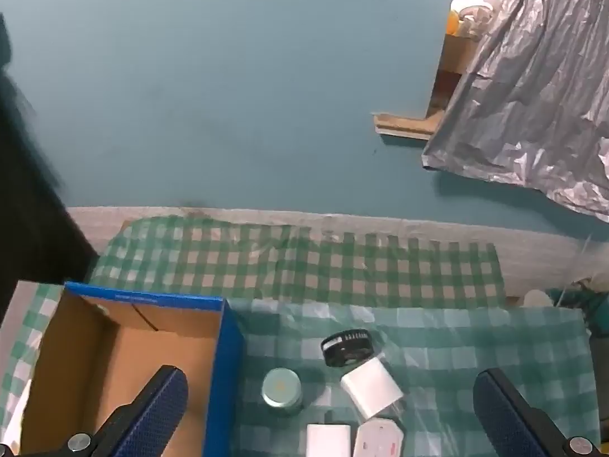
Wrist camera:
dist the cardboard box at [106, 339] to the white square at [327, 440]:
34.0 cm
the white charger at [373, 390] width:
5.3 cm
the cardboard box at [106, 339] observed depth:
41.9 cm
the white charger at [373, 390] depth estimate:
38.0 cm
